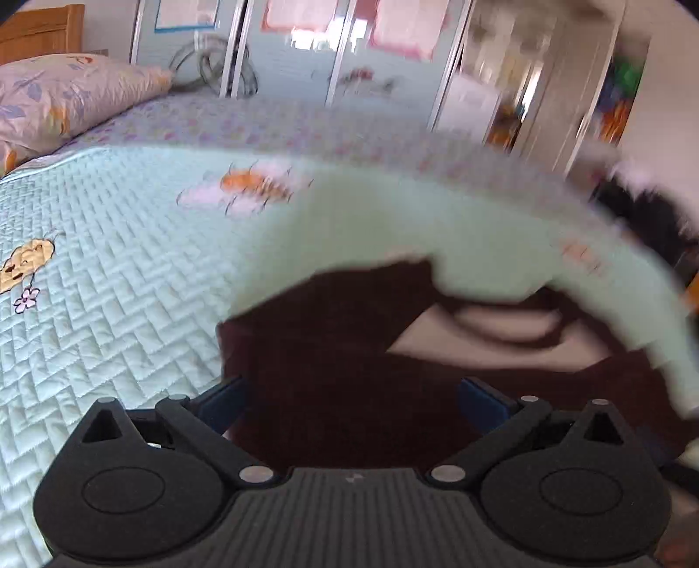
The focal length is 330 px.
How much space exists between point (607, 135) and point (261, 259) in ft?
9.328

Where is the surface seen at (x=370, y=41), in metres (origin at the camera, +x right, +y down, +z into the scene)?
(0.100, -1.561, 1.515)

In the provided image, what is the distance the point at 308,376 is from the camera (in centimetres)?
18.0

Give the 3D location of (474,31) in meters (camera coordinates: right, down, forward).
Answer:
(0.763, -1.716, 1.443)

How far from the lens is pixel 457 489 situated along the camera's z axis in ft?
0.188

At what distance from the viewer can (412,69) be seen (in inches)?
64.77

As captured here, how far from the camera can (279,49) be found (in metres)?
1.513

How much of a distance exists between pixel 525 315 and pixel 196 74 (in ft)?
7.333

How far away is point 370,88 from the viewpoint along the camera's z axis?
1732 millimetres

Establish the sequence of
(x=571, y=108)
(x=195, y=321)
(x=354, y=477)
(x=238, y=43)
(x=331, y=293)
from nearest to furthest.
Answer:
1. (x=354, y=477)
2. (x=195, y=321)
3. (x=331, y=293)
4. (x=238, y=43)
5. (x=571, y=108)

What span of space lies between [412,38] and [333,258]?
2018mm

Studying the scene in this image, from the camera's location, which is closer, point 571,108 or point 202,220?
point 202,220

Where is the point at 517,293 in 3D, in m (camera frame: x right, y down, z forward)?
(0.160, -0.008, 0.295)

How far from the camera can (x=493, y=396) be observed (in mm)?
108

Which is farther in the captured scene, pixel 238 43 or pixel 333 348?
pixel 238 43

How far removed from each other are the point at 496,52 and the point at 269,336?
2.986 m

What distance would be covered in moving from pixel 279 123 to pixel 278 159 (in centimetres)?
25.4

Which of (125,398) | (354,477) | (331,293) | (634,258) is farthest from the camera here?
(634,258)

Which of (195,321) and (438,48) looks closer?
(195,321)

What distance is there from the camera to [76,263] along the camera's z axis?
0.213 metres

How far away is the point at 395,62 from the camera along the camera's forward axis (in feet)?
5.293

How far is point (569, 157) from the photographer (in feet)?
6.760

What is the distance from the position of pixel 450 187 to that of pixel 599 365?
0.340 meters
